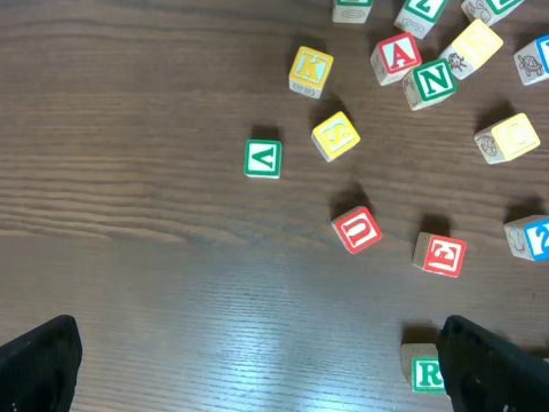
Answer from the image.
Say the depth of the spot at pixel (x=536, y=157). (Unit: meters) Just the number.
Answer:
0.339
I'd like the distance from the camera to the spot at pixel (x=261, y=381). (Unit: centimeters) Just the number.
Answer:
34.9
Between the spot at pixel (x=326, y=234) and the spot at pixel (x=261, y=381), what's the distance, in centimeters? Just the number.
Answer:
15.2
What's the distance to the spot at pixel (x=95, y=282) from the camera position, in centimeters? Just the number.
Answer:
35.6
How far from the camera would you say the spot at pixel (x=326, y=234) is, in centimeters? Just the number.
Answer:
34.6
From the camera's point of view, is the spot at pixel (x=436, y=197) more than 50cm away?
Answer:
Nope.
